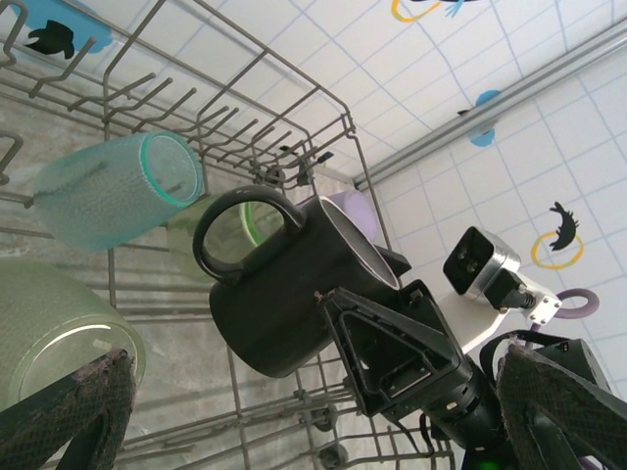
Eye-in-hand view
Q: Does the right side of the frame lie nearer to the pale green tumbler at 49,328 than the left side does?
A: no
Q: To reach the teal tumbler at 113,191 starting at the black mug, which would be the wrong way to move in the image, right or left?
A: right
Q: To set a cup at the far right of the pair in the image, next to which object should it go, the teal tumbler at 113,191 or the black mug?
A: the black mug
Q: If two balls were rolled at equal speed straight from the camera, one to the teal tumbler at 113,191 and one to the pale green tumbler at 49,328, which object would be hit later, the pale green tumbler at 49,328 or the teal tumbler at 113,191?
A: the teal tumbler
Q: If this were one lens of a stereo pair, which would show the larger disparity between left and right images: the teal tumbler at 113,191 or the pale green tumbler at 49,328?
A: the pale green tumbler
